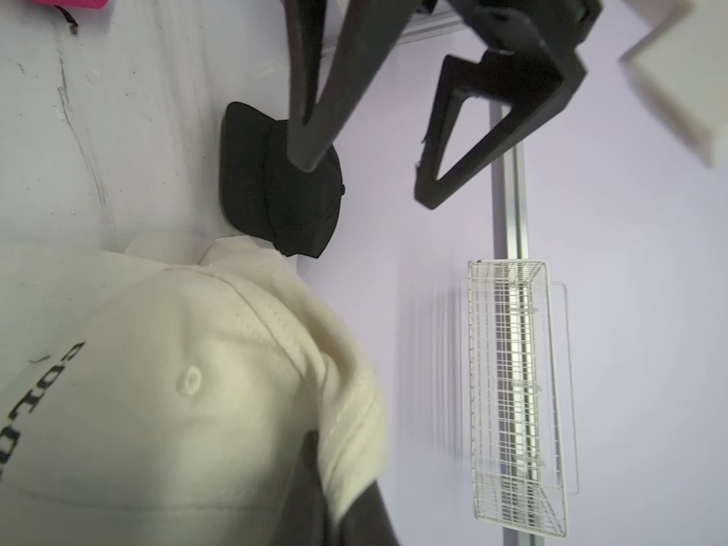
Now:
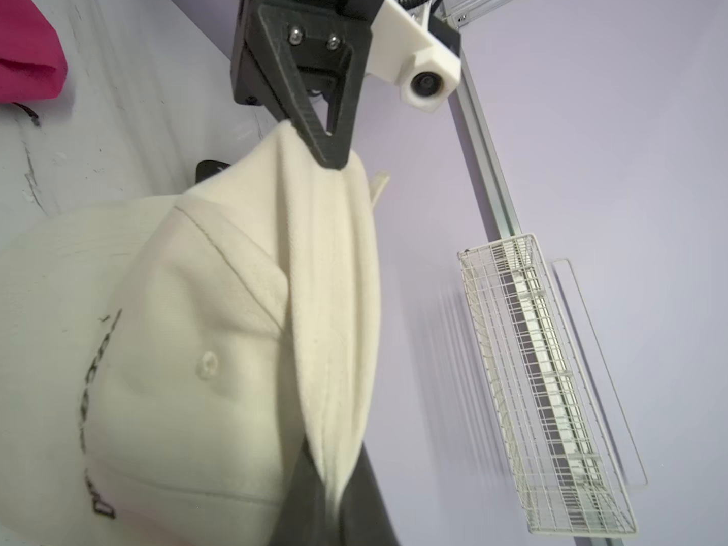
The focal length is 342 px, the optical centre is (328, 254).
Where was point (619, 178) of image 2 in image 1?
[632, 220]
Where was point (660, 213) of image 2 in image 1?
[659, 263]
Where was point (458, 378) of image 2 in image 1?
[435, 367]
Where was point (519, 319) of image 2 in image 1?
[505, 328]
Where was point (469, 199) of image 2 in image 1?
[485, 203]
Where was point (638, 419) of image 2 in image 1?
[585, 439]
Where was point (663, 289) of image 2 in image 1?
[641, 333]
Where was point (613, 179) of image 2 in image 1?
[626, 220]
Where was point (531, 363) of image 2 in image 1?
[505, 368]
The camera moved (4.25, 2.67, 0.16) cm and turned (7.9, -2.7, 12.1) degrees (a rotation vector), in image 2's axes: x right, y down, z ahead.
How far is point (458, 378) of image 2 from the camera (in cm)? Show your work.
Match in image 1: (435, 367)
Lens distortion: small, but non-square pixels can throw off triangulation
Depth by eye ~ 52.8 cm
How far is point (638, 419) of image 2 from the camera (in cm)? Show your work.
Match in image 1: (585, 439)
Lens distortion: small, but non-square pixels can throw off triangulation
Depth by eye ~ 41.0 cm
